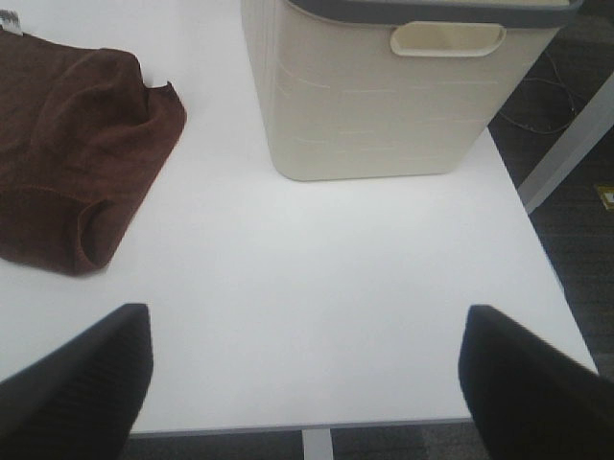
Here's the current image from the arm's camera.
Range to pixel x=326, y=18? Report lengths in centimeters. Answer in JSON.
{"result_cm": 33.0}

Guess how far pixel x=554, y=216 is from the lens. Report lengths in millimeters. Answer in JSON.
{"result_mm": 1669}

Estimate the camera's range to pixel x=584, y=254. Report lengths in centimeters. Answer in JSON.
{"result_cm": 158.6}

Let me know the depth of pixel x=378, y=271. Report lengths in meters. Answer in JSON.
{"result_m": 0.445}

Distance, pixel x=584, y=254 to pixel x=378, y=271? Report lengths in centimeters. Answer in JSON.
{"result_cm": 142.1}

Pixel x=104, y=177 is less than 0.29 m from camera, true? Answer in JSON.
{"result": false}

